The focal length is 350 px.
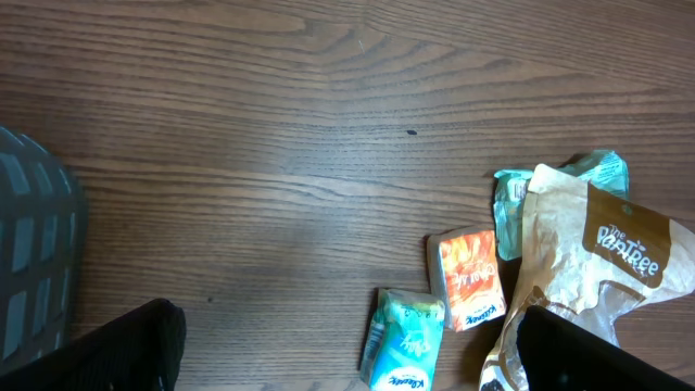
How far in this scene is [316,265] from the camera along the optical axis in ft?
0.91

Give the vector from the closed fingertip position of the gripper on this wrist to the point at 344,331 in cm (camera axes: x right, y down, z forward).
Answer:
(-0.3, 7.5, 18.8)

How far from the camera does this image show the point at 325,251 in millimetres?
278

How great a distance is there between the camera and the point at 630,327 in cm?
35.1

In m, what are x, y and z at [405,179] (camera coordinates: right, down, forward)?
(0.047, -0.014, 0.293)

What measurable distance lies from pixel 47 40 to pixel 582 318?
42.3cm

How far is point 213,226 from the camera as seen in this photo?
0.26m

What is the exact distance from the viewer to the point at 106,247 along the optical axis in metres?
0.24

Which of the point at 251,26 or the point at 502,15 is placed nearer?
the point at 251,26

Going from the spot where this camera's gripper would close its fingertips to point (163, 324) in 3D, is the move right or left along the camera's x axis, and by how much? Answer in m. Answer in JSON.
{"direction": "left", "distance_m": 0.046}

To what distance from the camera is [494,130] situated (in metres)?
0.31

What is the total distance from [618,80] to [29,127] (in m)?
0.50

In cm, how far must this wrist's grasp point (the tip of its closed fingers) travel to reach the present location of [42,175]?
17.2

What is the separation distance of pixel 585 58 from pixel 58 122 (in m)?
0.44

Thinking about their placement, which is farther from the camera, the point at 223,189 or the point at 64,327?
the point at 223,189

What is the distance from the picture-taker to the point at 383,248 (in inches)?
11.40

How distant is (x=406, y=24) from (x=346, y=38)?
2.12 inches

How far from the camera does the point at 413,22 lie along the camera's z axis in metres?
0.29

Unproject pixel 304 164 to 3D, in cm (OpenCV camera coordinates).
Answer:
(-3.5, -2.5, 27.4)

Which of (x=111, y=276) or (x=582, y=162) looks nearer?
(x=111, y=276)

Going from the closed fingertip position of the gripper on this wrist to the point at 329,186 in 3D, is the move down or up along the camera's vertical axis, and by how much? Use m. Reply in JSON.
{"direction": "up", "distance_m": 0.042}

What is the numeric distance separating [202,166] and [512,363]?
0.29 m

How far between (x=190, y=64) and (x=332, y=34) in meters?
0.11

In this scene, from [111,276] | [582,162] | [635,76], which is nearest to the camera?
[111,276]

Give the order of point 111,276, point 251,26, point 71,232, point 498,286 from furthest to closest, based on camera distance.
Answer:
1. point 498,286
2. point 251,26
3. point 111,276
4. point 71,232

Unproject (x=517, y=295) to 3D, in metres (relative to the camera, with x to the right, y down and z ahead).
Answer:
(0.138, 0.082, 0.289)

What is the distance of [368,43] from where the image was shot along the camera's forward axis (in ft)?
0.94
